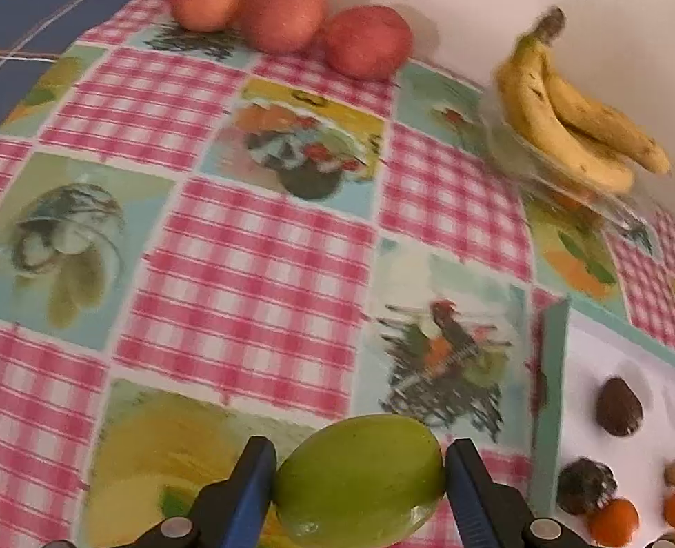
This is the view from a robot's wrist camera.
* **pixel (266,398) depth value:** 20.0 centimeters
* **nearer item, pixel (672,179) vs pixel (290,91):** pixel (290,91)
* **depth at pixel (151,322):** 20.1 centimeters
* **farther object (pixel (605,447) | pixel (624,36)):** pixel (624,36)
* **pixel (317,258) distance from lens:** 24.7 centimeters
* **direct distance pixel (151,322)–pixel (624,36):** 49.9 centimeters
